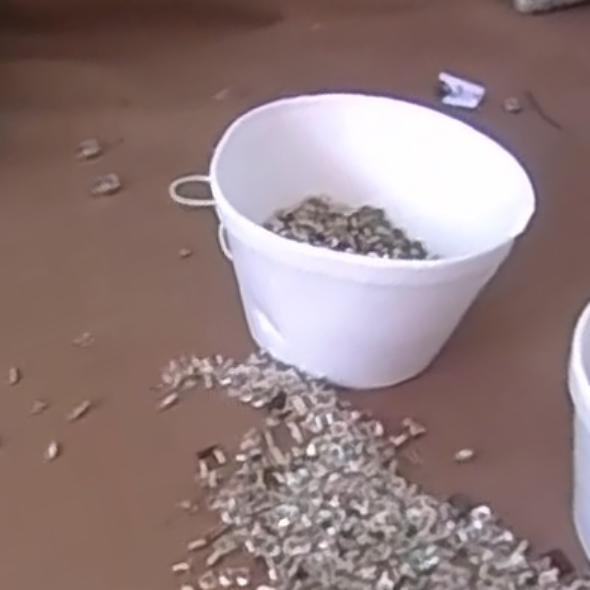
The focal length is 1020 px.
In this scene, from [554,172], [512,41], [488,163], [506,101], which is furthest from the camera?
[512,41]

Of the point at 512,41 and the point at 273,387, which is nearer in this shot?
the point at 273,387

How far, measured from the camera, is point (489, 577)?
0.368 metres

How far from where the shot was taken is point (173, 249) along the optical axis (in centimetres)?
49.3

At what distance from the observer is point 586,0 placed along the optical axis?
0.761 m

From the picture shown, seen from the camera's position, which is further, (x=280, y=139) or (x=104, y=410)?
(x=280, y=139)

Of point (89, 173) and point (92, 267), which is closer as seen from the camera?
point (92, 267)

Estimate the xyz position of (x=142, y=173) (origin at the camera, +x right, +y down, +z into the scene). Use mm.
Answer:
(-81, -64, 536)

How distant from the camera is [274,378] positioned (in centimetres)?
42.6

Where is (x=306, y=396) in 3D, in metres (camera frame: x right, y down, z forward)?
(0.004, 0.041, 0.417)

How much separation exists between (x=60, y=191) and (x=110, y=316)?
9.7cm

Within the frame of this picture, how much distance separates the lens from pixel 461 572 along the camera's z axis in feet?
1.207

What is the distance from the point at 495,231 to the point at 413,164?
0.048 meters

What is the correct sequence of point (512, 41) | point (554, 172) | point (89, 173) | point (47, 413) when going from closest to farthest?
point (47, 413)
point (89, 173)
point (554, 172)
point (512, 41)

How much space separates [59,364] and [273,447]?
97mm

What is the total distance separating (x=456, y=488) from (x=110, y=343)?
154mm

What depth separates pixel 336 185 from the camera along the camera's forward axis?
0.484 metres

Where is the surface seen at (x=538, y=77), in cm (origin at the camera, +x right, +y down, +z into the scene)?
(15.8, -14.2, 67.1)

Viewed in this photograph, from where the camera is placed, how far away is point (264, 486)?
38.4cm

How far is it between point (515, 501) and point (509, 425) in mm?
44

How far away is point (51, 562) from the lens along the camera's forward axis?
0.353 m

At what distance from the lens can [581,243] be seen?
0.553 m

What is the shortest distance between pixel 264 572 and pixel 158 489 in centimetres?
5.1
